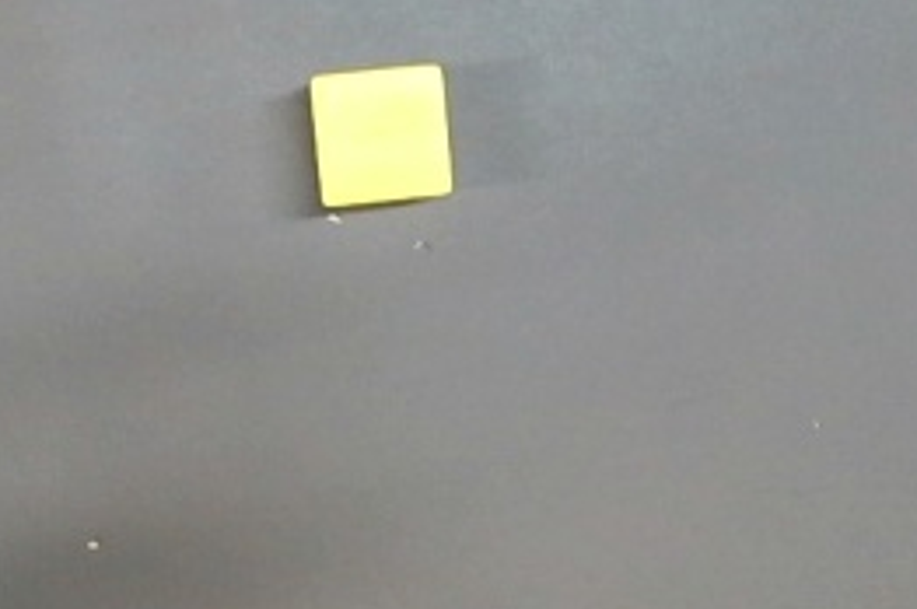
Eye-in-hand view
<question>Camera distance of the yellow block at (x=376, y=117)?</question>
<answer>20.1 in</answer>
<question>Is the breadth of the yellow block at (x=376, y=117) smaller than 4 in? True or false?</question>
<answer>true</answer>
